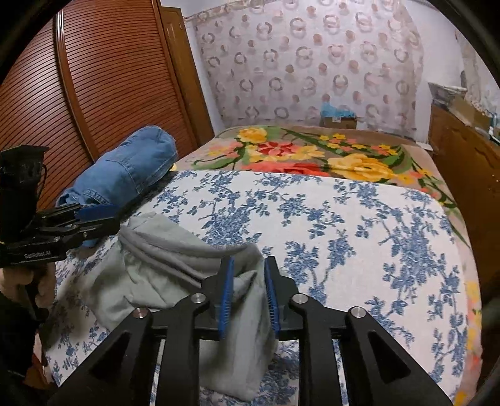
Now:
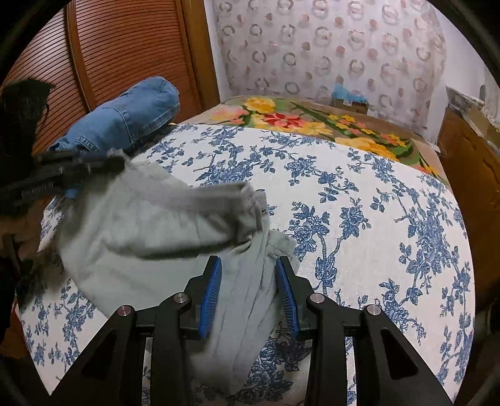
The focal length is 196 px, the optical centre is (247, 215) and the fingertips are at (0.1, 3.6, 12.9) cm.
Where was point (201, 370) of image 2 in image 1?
[220, 383]
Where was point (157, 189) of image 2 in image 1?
[167, 242]
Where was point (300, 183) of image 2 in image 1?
[291, 223]
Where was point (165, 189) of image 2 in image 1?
[174, 241]
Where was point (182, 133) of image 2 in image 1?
[183, 181]
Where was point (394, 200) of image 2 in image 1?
[378, 224]
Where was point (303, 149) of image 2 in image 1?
[293, 188]
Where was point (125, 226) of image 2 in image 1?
[142, 276]
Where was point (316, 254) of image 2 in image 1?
[308, 285]
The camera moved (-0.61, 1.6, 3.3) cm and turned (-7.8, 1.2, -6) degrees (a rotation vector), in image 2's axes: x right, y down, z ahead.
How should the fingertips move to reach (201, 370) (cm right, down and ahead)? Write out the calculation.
Match in image 1: (220, 383)
Lens distortion: too large to triangulate
Depth ≈ 8.3 cm
Right of the camera ≈ -2.7 cm
Down from the camera ≈ 8.9 cm
From the fingertips = (right, down, depth) - fingertips = (-2.7, 8.9, 8.3) - (0.1, 3.6, 12.9) = (-2.8, 5.3, -4.6) cm
Would closing now pinch that exact spot? no
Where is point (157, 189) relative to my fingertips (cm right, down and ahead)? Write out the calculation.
Match in image 1: (167, 242)
Lens distortion: too large to triangulate
Depth ≈ 16.9 cm
Right of the camera ≈ -8.5 cm
Down from the camera ≈ -2.4 cm
From the fingertips = (right, down, depth) - fingertips = (-8.5, -2.4, 16.9) - (0.1, 3.6, 12.9) = (-8.6, -6.0, 4.0) cm
Would closing now pinch that exact spot? no
